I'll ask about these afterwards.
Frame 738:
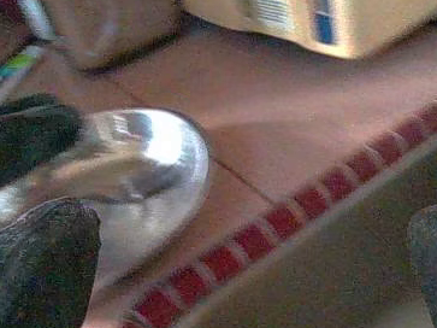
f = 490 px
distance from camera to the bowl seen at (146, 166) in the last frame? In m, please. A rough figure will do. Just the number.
0.29
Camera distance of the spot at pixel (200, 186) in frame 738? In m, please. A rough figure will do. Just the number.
0.25
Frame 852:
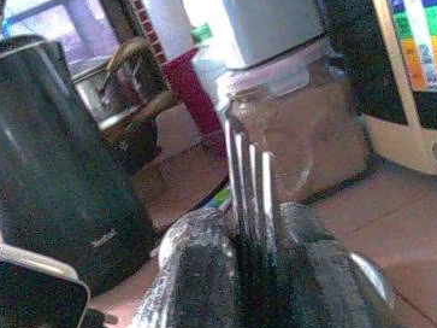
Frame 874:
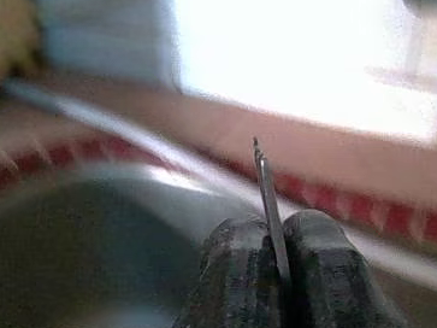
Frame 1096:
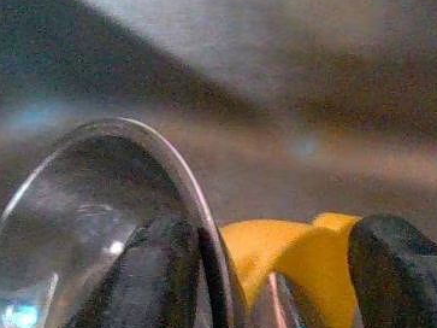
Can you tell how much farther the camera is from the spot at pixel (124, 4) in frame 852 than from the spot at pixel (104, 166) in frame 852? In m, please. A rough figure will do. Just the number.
0.46
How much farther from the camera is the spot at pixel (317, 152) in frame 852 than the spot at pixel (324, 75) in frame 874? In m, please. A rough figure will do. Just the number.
0.16
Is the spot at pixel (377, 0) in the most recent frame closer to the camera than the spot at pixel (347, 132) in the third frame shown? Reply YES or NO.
YES
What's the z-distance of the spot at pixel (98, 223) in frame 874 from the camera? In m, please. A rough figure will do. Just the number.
0.32
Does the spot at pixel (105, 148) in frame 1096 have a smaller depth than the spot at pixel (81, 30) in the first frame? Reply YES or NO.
YES
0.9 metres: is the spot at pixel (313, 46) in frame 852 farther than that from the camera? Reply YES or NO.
NO
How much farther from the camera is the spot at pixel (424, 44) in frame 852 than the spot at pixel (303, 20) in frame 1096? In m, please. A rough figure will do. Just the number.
0.12
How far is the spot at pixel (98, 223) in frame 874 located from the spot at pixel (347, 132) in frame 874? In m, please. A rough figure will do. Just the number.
0.18
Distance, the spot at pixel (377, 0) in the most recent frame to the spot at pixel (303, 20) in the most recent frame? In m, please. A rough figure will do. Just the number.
0.03
